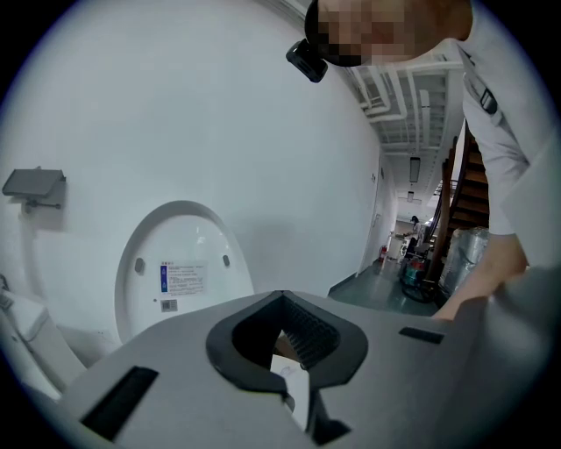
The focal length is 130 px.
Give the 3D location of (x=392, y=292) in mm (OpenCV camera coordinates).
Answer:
(1459, 889, 1331)

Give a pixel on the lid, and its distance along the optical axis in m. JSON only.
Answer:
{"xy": [174, 262], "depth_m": 0.323}

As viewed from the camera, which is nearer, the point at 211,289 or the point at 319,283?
the point at 211,289

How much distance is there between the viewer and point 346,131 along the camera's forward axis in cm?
92.6

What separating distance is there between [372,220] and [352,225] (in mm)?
763

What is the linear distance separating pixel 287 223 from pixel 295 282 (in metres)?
0.421

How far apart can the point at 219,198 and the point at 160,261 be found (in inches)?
11.04

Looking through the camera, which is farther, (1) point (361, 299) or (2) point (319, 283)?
(1) point (361, 299)

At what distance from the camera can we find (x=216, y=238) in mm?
421

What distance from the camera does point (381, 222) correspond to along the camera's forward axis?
7.293 feet

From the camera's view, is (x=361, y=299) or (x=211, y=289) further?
(x=361, y=299)

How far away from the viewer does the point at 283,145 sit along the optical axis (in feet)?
1.891

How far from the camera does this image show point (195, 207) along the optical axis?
0.359m

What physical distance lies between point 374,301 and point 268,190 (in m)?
1.573

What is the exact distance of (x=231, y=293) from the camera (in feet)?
1.446

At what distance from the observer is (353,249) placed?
1404 millimetres

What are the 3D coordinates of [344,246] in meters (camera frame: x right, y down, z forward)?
(0.624, 0.215, 1.218)

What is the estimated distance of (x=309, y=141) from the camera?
67.8 cm
